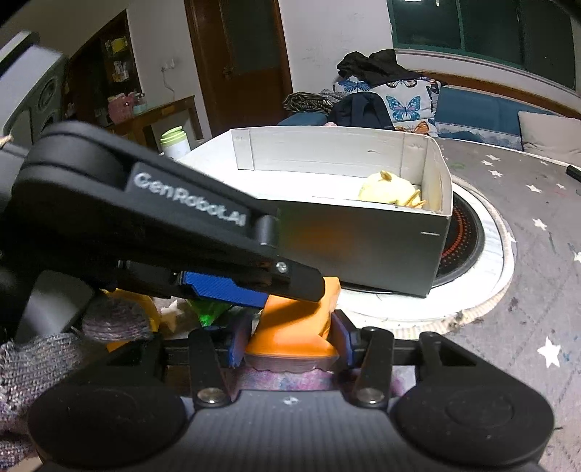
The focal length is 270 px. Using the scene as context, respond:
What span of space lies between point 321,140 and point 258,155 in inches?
3.89

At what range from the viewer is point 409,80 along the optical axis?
1.252 m

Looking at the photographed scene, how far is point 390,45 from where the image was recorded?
1.381m

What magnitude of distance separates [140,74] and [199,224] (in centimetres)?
318.0

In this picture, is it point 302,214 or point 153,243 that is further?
point 302,214

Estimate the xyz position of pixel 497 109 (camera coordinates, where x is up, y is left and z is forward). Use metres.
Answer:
(0.961, -1.398, 1.221)

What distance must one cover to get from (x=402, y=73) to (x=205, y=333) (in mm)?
1790

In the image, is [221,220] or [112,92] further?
[112,92]

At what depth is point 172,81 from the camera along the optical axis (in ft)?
6.774

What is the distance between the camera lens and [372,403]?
54 mm

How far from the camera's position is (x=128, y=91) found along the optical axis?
7.660 ft

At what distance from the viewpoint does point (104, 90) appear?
97.19 inches

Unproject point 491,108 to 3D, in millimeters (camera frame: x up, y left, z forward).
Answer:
(961, -1349, 1239)

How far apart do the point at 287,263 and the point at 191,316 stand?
0.114 metres

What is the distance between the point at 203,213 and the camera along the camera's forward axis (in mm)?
73

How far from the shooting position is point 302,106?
141.9 cm

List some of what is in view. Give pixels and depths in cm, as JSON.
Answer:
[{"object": "box", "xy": [363, 231], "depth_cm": 16.8}, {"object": "round white-rimmed hob", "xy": [486, 255], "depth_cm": 20.4}, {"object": "orange block", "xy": [293, 330], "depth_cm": 13.4}]
